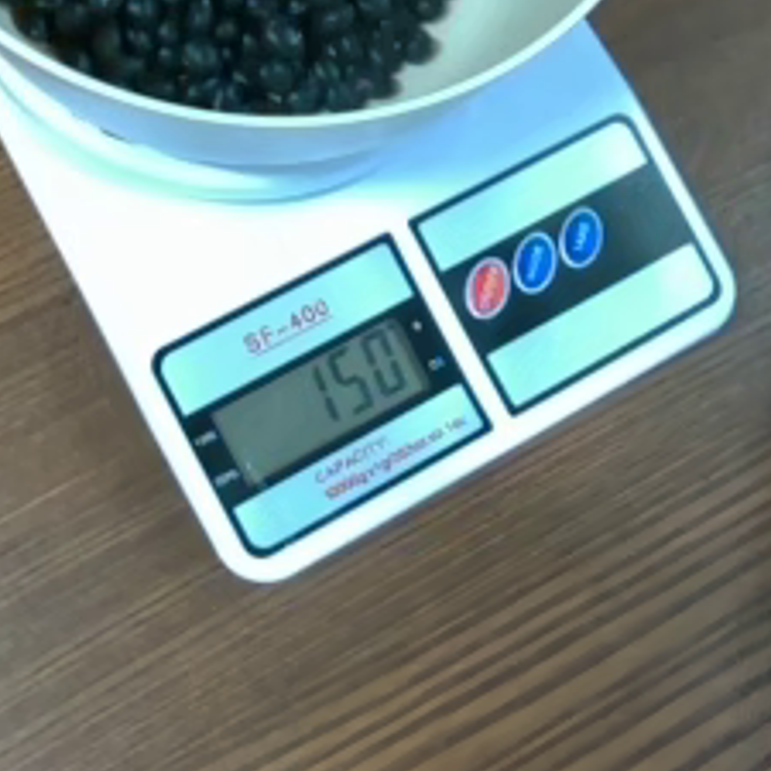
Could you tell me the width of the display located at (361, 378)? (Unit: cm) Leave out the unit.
2.0
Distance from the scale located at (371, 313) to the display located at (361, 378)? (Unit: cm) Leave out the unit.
1.6
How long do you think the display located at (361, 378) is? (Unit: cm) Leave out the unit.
5.1
